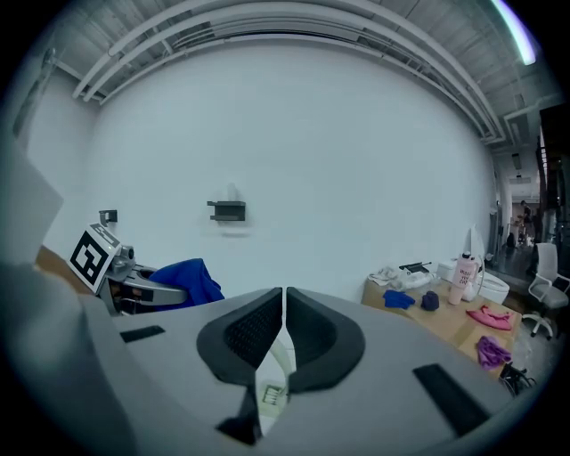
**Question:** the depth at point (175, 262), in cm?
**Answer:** It's 65.8 centimetres away.

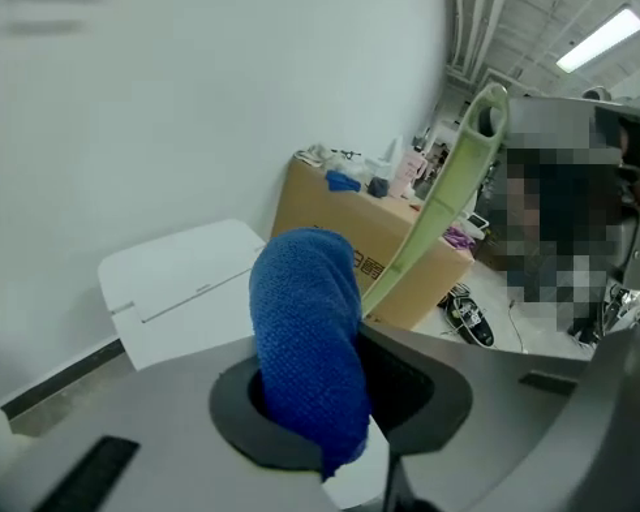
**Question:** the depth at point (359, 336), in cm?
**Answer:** It's 9.0 centimetres away.

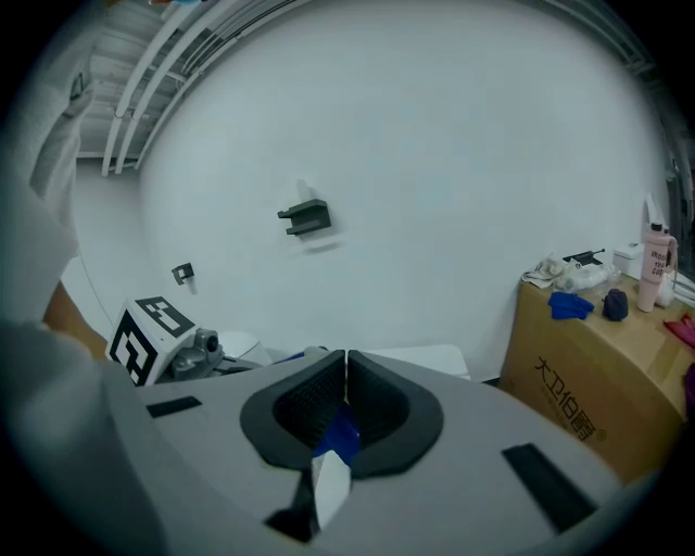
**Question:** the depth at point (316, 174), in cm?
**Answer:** It's 54.4 centimetres away.

